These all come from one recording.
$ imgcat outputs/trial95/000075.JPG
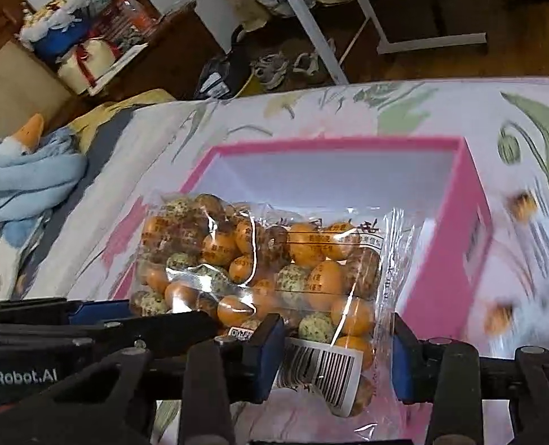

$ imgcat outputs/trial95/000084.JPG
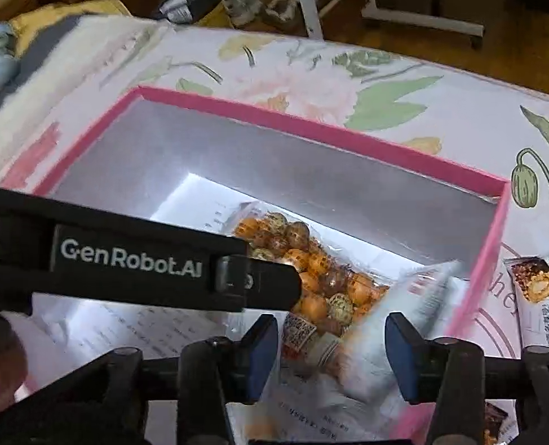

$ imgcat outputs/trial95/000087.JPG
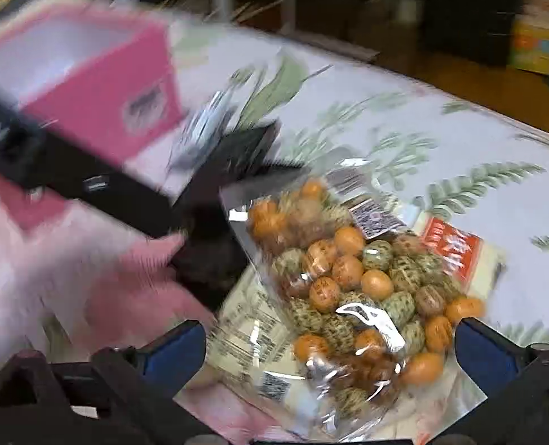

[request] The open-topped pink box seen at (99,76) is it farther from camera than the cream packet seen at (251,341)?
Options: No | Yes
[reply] Yes
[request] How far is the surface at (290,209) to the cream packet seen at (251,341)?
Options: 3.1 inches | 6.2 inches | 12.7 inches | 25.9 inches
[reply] 3.1 inches
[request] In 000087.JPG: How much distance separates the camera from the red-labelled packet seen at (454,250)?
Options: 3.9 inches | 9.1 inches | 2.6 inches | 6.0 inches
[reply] 9.1 inches
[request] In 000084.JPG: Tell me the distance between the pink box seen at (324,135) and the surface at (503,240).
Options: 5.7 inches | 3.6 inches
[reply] 5.7 inches
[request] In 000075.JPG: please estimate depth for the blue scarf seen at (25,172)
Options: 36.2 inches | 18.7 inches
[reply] 36.2 inches
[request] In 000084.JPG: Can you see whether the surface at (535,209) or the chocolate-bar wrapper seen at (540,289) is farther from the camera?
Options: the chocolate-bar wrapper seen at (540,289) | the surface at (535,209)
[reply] the surface at (535,209)
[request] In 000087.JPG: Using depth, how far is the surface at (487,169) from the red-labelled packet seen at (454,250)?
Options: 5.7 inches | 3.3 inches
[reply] 5.7 inches
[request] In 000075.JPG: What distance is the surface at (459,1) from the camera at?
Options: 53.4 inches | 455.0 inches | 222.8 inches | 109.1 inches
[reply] 53.4 inches
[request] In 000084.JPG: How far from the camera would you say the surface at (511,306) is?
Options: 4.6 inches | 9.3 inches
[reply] 9.3 inches
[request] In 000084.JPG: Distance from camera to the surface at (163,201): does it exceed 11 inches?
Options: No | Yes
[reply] Yes
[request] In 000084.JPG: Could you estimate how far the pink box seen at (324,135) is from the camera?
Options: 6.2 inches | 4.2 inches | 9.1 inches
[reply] 9.1 inches
